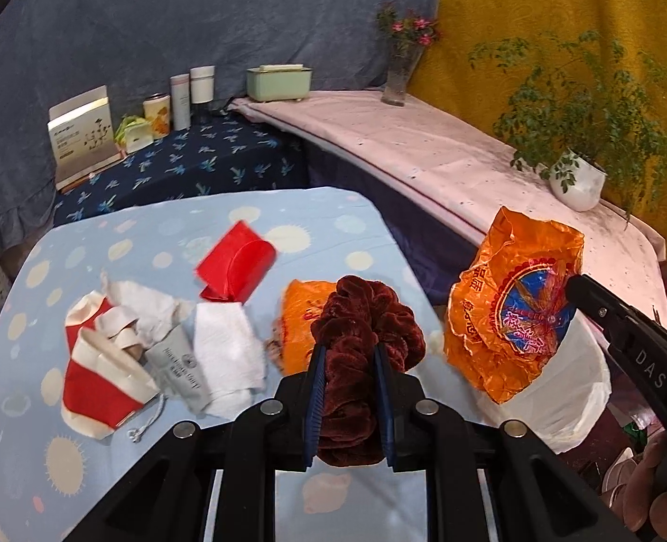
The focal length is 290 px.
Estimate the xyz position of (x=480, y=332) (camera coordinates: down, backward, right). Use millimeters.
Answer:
(41, -176, 99)

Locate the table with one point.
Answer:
[67, 465]

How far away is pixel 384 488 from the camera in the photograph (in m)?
0.18

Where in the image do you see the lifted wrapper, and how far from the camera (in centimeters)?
[508, 309], 16.9 centimeters

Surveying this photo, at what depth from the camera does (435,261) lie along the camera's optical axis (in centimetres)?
70.5

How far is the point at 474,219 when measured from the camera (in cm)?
42.0

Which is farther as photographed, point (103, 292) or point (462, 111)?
point (462, 111)

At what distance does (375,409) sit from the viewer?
0.324 ft

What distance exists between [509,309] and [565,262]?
1.99 inches

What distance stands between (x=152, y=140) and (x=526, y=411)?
1.13 meters

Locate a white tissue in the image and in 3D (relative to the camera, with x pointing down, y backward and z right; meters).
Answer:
(226, 352), at (0.071, -0.239, -0.095)

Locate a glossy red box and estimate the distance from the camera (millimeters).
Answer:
[235,267], 294 millimeters

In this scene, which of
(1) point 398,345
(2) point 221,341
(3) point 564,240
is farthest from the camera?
(2) point 221,341

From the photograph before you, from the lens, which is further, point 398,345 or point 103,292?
point 103,292

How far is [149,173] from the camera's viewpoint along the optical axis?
0.56 meters

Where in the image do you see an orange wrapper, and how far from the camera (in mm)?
(296, 326), 257 mm

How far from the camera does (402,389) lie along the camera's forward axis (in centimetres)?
8.4

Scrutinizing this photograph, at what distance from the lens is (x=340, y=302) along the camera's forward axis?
131 mm

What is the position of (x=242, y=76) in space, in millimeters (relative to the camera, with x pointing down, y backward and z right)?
(-673, -811, -325)

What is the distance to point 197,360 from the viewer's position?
9.07 inches

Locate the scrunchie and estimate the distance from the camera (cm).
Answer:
(361, 347), 11.1 cm

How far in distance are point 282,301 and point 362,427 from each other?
22.9 centimetres

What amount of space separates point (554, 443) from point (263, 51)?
46.91 inches
